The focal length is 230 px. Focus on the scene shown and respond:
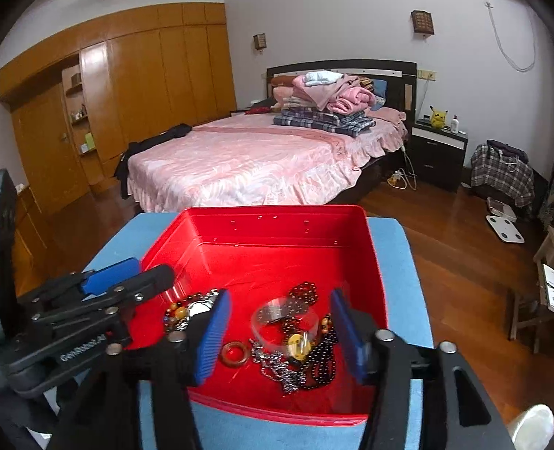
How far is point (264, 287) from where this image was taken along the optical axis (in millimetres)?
259

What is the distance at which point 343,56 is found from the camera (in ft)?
5.90

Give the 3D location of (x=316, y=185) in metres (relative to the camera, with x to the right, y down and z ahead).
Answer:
(0.168, -0.166, 0.938)

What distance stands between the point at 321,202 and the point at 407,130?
140.8 cm

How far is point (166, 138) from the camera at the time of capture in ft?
5.15

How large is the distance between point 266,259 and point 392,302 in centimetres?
17.0

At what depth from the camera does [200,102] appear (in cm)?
288.3

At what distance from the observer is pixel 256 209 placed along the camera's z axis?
288 millimetres

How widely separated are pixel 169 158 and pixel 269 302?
3.453 feet

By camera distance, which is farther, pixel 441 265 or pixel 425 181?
pixel 425 181

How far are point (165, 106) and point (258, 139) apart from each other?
2387 millimetres

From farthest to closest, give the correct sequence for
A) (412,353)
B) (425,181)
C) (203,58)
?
(203,58) → (425,181) → (412,353)

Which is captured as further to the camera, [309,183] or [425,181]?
[425,181]

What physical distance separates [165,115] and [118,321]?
130.22 inches

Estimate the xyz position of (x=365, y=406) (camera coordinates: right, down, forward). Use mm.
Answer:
(65, 134, 116)

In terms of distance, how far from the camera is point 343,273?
0.853 ft

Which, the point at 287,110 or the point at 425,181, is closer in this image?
the point at 287,110

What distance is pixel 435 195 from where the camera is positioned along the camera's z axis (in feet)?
4.53

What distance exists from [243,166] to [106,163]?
262.6 cm

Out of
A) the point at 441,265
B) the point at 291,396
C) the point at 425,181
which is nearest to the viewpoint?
the point at 291,396

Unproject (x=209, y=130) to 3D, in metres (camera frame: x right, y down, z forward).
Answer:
(-0.518, -0.731, 1.579)

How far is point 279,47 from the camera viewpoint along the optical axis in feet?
7.28

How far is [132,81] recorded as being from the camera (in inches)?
79.36
